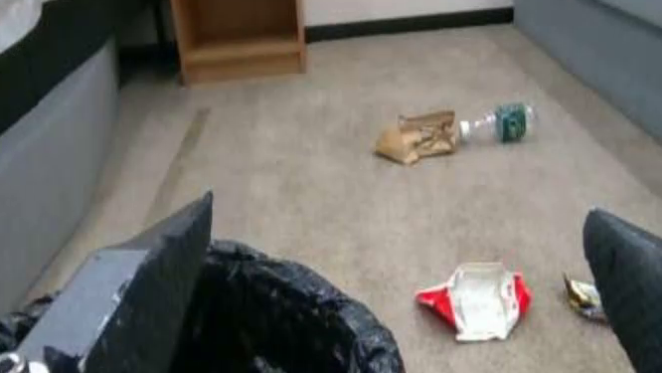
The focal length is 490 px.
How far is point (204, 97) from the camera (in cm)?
147.2
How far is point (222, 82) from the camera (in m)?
1.579
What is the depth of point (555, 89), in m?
1.376
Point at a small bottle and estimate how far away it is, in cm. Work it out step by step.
Pixel: (510, 121)
Edges: (460, 127), (534, 120)
Span in pixels = √((534 − 460)² + (127 − 120)²) = 74 px
Physical span ≈ 16.8 cm
Depth = focal length × physical span ÷ span in pixels = 490 × 16.8 ÷ 74 = 111.2 cm
